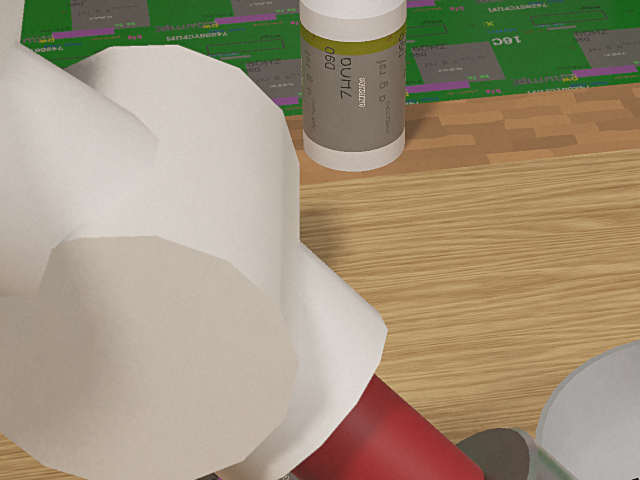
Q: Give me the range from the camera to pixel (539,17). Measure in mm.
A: 2624
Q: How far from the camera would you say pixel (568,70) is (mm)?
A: 2498
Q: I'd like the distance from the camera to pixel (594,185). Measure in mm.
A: 1108
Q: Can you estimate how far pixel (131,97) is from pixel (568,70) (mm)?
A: 2022
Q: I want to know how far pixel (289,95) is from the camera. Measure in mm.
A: 2457
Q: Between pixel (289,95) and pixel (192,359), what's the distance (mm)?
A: 1975
